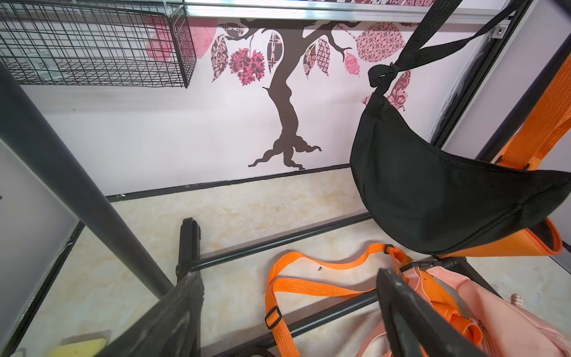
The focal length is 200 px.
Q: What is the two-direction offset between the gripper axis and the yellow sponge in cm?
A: left by 30.9 cm and down by 28.5 cm
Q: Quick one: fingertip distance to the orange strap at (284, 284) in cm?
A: about 34.4 cm
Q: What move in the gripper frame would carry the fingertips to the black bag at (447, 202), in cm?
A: right by 26.3 cm, down by 10.3 cm and forward by 20.8 cm
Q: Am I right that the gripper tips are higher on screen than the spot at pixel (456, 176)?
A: no
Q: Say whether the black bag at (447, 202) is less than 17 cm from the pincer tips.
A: no
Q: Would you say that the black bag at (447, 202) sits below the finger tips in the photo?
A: no
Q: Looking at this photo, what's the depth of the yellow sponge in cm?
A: about 31.6 cm
